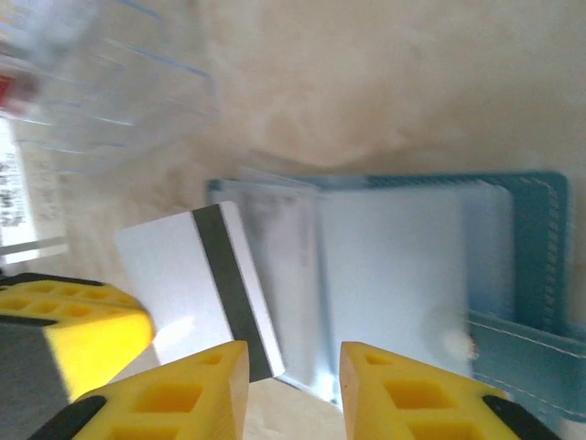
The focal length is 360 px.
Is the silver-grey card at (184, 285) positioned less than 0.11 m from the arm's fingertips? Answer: Yes
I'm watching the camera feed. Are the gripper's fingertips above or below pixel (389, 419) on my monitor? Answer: Above
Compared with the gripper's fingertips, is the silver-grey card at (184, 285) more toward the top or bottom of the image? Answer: Top
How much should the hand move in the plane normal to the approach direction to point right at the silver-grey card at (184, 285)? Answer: Left by 0.048 m, down by 0.020 m
